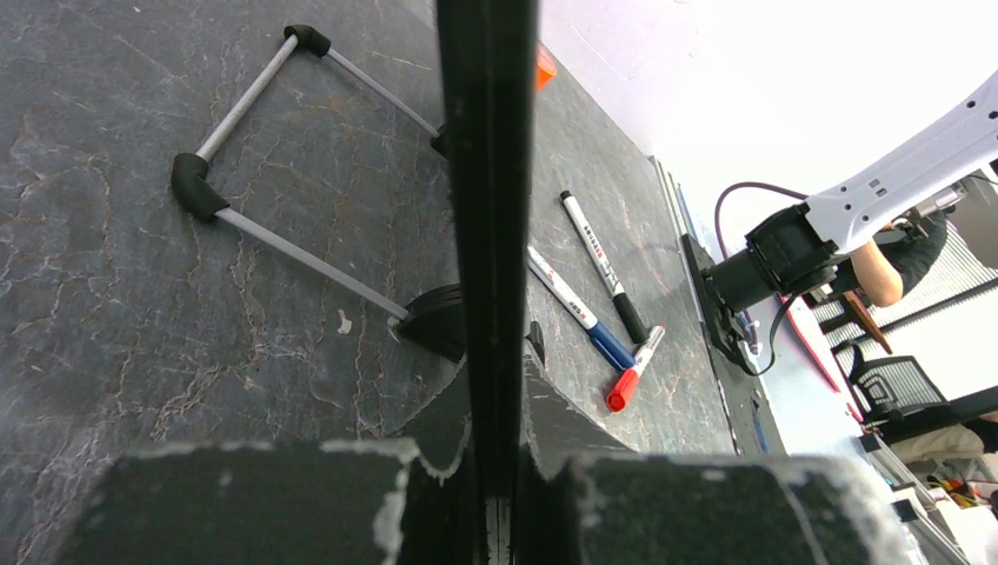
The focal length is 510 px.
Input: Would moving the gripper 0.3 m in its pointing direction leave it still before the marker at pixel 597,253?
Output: no
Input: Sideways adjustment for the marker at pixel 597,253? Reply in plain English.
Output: The arm's lateral step to align the jaws with the marker at pixel 597,253 is 7.6 cm to the right.
